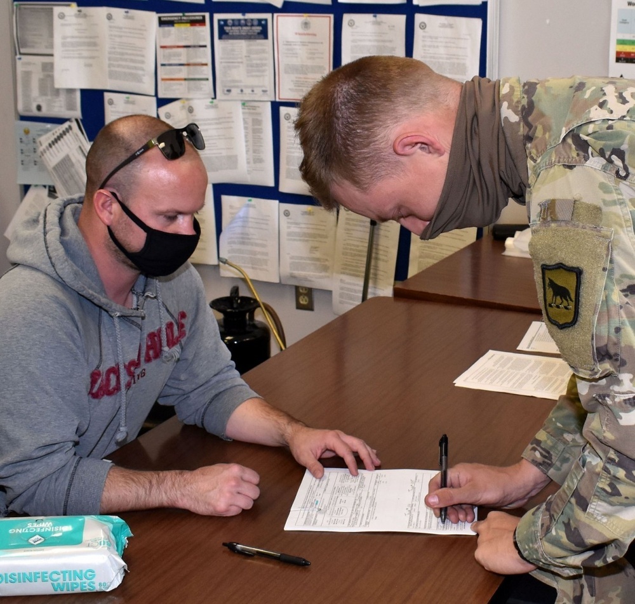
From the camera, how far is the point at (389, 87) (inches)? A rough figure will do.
Estimated at 63 inches.
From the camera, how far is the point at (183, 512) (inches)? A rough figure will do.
Estimated at 71 inches.
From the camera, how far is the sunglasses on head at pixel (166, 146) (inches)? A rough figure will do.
Estimated at 82 inches.
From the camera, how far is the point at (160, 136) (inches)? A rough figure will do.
Estimated at 82 inches.
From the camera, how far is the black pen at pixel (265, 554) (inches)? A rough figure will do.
Estimated at 66 inches.
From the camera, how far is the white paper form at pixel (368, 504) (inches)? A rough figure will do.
Estimated at 71 inches.
